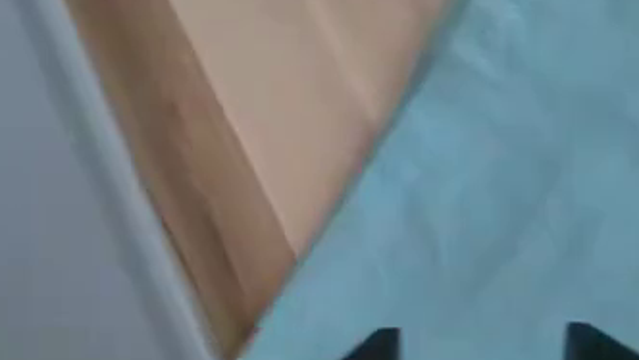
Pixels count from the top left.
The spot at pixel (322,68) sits 7.9 inches from the camera.
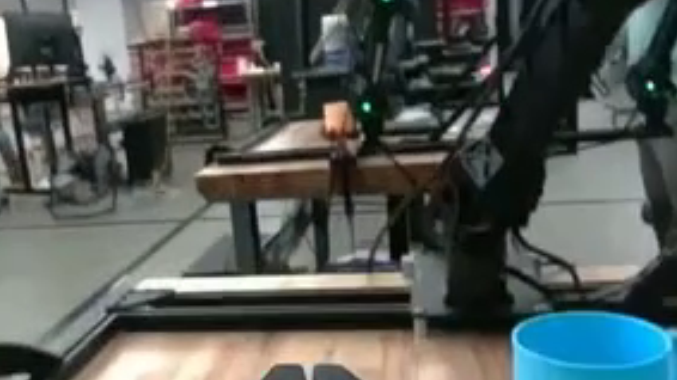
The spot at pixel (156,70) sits 219.6 inches from the camera.
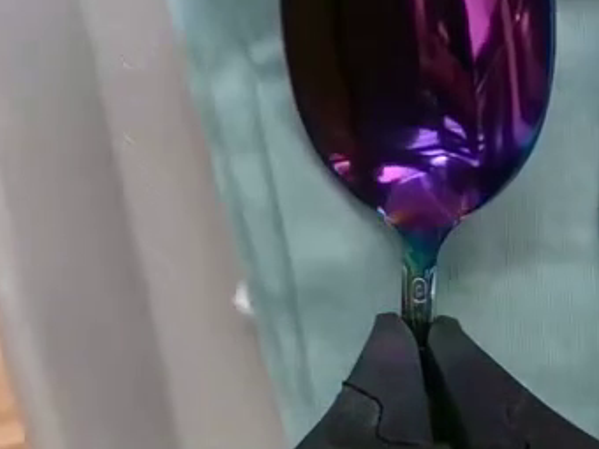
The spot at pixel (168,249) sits 5.2 inches from the camera.
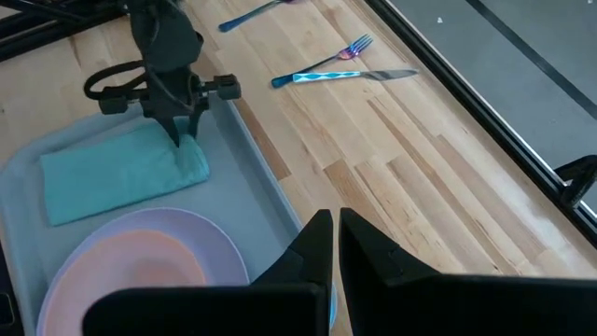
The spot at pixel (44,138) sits 18.6 inches from the camera.
